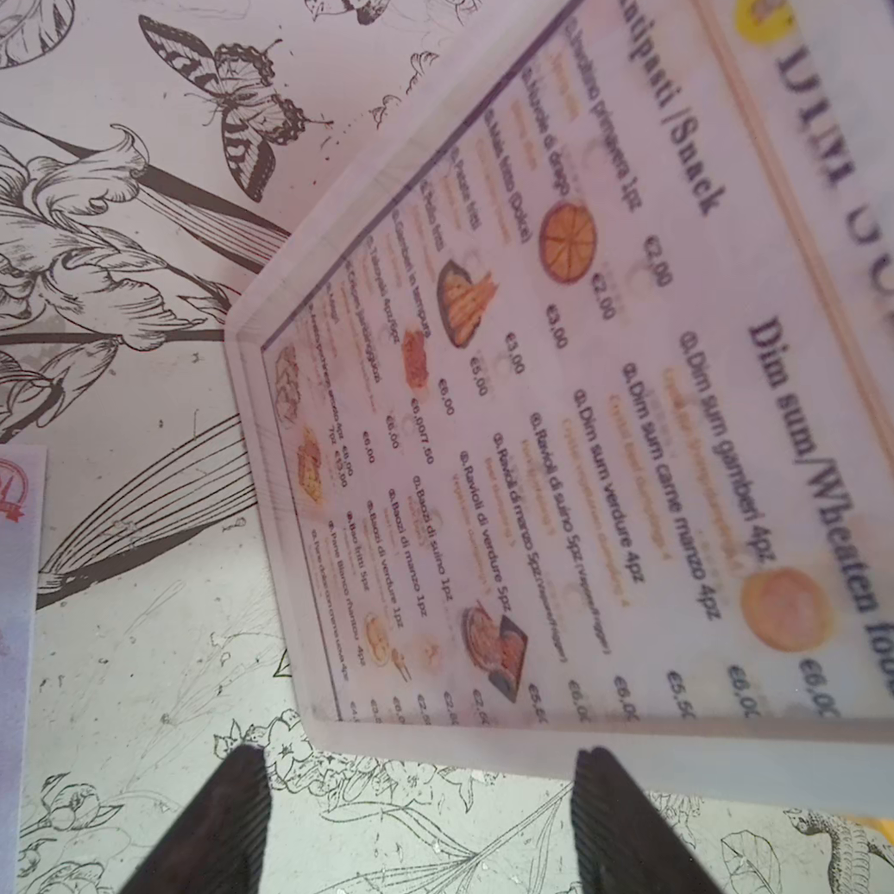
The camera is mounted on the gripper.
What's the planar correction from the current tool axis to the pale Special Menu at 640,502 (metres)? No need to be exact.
Right by 0.04 metres, up by 0.03 metres
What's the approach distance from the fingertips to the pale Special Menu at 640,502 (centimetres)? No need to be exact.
Around 4 centimetres
